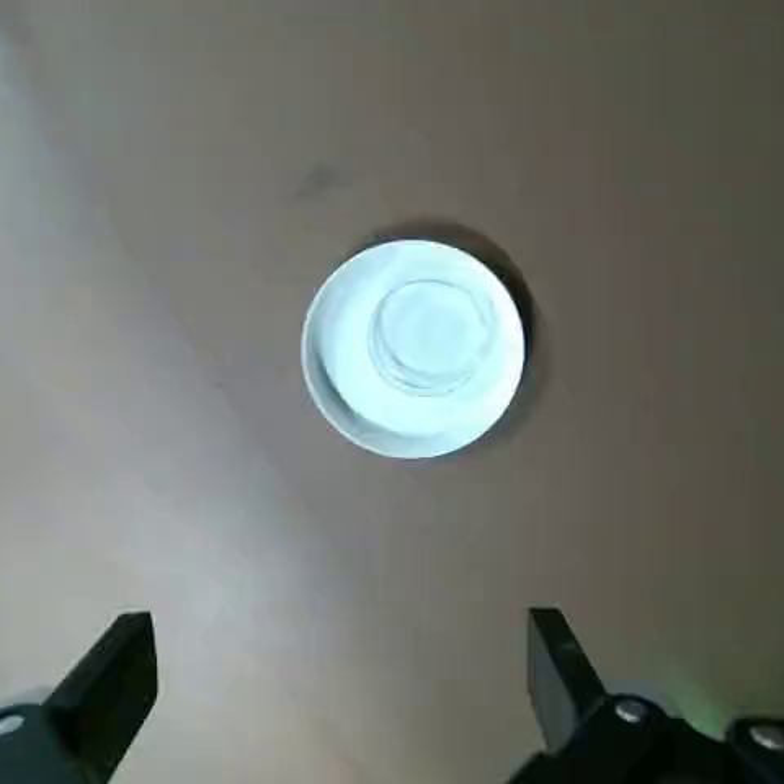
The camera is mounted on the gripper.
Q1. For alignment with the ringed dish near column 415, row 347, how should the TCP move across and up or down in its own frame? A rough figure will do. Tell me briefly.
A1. Shift 1 inch right and 2 inches up.

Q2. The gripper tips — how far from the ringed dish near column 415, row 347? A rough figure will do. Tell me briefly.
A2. 16 inches.

